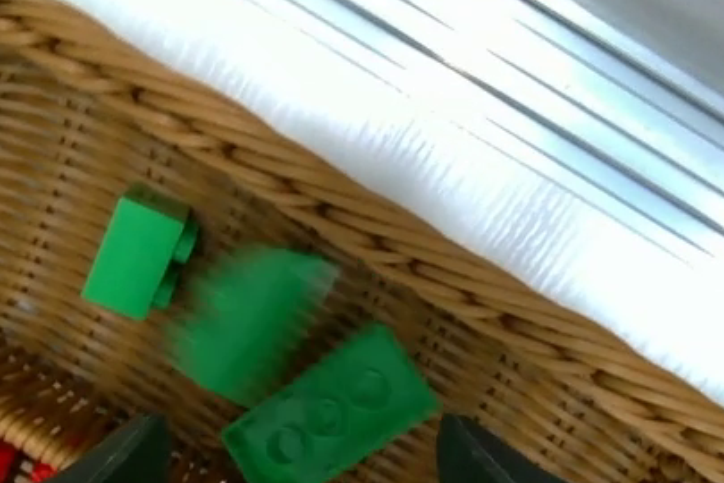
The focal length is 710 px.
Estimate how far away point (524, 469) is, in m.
0.11
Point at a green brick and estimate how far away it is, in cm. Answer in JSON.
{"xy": [362, 396], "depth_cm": 20.4}
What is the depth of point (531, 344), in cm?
17.4
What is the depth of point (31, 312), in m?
0.24
